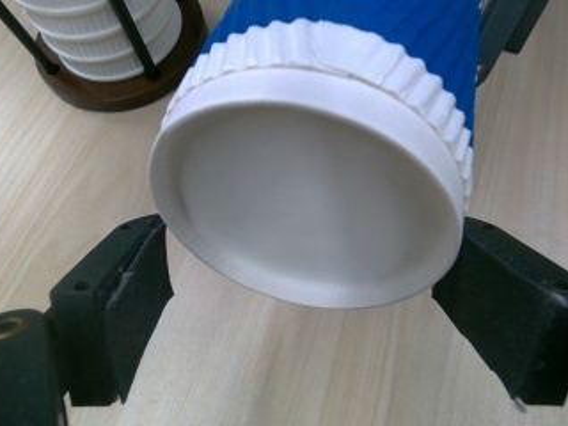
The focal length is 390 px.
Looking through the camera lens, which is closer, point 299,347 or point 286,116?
point 286,116

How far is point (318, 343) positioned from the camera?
174 millimetres

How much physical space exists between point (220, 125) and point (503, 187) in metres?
0.185

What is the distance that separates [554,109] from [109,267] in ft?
0.810

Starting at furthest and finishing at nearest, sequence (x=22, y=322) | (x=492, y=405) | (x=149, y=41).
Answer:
(x=149, y=41)
(x=492, y=405)
(x=22, y=322)

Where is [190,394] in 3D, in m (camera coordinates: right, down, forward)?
(-0.041, 0.079, 0.166)

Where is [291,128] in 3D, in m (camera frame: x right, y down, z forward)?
(0.001, -0.014, 0.063)

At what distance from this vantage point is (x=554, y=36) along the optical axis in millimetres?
242

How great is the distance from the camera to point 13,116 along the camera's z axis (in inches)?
8.86

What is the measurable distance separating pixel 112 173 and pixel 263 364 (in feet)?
0.426

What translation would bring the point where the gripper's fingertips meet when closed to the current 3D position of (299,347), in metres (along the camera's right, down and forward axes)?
(0.003, 0.053, 0.059)

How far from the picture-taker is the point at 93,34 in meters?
0.189

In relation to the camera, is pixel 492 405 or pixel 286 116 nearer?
pixel 286 116

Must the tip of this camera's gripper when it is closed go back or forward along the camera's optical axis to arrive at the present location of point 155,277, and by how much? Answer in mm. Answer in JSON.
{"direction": "back", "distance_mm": 27}

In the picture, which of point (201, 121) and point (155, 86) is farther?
point (155, 86)

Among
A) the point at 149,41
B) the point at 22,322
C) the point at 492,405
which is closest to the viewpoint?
the point at 22,322

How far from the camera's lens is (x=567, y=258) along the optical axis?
187 millimetres

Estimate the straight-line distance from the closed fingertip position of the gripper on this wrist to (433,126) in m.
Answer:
0.060

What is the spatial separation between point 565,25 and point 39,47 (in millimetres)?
327

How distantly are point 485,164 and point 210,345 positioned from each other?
16.8cm

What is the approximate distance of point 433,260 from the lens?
2.91 inches

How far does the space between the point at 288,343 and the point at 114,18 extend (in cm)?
17.7

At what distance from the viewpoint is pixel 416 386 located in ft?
0.546

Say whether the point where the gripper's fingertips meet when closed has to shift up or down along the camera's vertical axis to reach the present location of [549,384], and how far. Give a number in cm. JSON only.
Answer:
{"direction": "down", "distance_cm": 2.2}

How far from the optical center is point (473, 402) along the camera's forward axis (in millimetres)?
164

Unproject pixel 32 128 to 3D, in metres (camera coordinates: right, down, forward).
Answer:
(-0.150, -0.050, 0.222)

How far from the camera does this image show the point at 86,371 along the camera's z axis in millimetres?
67
